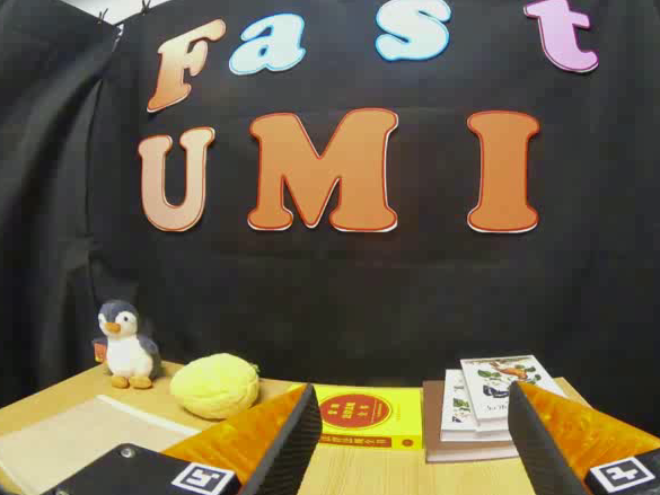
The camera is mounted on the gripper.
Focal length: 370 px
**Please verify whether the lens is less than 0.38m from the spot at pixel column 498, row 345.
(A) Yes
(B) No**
(B)

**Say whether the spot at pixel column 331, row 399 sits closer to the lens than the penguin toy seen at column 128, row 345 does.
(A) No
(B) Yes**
(B)

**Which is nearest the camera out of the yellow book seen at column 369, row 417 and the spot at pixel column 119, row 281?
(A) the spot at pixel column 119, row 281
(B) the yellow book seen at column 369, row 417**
(B)

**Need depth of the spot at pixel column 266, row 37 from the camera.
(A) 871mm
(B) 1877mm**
(A)

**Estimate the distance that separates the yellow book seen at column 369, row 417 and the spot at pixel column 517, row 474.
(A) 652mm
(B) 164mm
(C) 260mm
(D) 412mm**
(C)

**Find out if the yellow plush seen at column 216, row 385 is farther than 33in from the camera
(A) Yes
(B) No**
(B)

